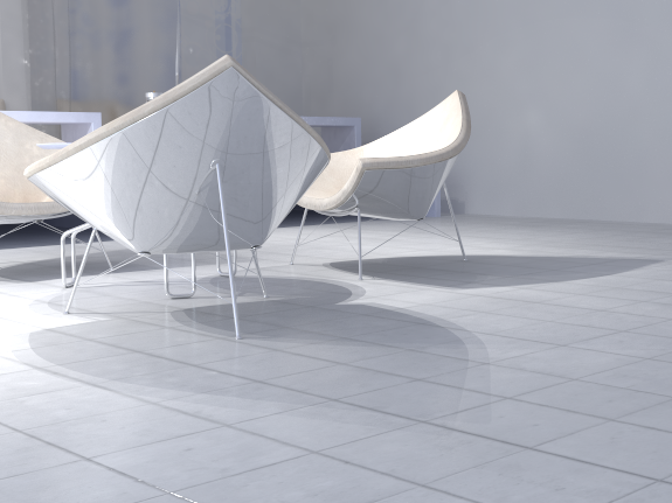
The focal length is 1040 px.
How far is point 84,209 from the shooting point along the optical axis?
9.81 ft

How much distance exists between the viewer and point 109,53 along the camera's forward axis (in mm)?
6672

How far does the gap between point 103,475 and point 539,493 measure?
0.68 m

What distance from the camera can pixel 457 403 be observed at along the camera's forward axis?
2.05 m

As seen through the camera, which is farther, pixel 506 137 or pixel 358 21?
pixel 358 21

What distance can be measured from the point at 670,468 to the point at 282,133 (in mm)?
1654

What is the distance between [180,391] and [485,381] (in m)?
0.65

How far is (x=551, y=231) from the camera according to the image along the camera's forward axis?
6093mm

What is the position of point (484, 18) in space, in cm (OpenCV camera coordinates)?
(110, -174, 760)

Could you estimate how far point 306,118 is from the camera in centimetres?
774

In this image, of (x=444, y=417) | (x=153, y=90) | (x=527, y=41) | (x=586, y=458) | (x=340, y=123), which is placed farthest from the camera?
(x=340, y=123)

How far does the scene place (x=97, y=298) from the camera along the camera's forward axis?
3.66m

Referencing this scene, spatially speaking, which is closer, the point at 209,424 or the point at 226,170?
the point at 209,424

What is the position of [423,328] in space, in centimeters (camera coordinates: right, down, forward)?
(25, 22, 290)

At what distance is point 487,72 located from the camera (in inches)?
300

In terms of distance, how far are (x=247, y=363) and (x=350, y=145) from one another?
18.9ft

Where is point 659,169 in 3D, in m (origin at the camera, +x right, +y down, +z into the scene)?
(2.10, -0.53, 6.58)

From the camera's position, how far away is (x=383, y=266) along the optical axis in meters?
4.44

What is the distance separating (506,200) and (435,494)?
20.4 ft

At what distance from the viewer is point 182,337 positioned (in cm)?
285

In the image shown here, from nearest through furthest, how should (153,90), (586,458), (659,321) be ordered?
(586,458)
(659,321)
(153,90)

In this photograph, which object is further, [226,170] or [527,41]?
[527,41]

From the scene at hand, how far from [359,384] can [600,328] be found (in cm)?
91
